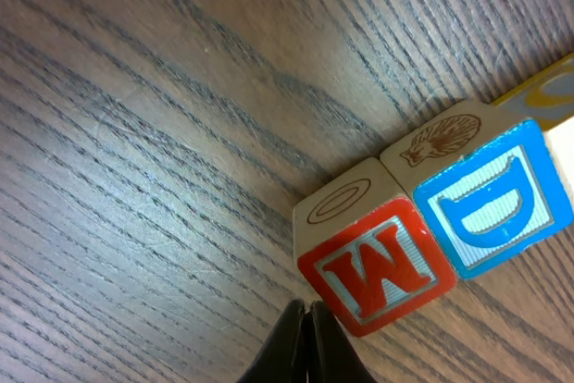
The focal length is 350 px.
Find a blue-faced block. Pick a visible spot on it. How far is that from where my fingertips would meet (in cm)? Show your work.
Where the fingertips would meet: pixel (304, 321), depth ≈ 9.5 cm
Blue-faced block: pixel (472, 167), depth ≈ 7.5 cm
Ahead = object depth − fingertip depth = 7.5 − 9.5 = -2.0 cm
Right of the fingertips ≈ 3.6 cm
Down from the fingertips ≈ -4.0 cm
Total distance = √(ahead² + right² + down²) = √((-2.0)² + 3.6² + (-4.0)²) = 5.7 cm
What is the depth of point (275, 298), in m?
0.12
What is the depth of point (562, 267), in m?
0.12
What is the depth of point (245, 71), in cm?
9.5
